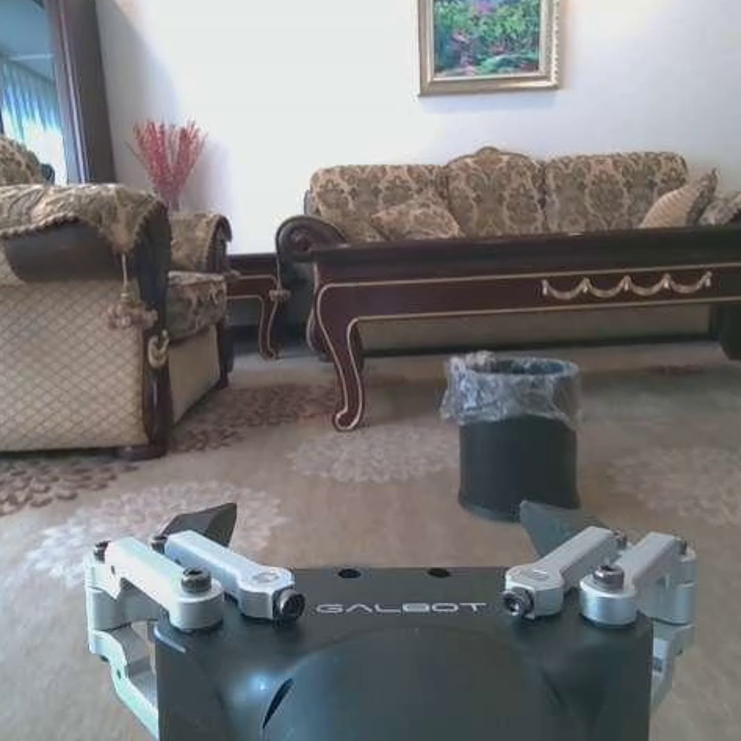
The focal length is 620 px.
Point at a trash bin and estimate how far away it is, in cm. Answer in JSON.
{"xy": [514, 404], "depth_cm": 101.4}
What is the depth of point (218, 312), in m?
2.021
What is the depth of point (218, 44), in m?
3.467
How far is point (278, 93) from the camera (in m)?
3.518
